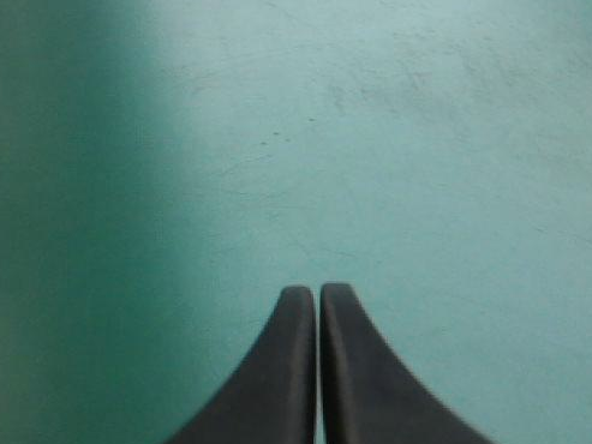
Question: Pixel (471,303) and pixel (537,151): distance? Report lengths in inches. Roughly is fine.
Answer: 5 in

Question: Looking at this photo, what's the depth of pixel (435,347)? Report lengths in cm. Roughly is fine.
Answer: 30 cm

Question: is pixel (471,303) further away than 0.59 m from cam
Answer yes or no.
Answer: no

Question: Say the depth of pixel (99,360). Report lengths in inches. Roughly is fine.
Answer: 12 in

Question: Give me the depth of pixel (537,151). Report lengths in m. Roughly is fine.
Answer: 0.40 m

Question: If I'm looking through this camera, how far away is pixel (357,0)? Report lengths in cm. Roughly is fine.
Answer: 53 cm

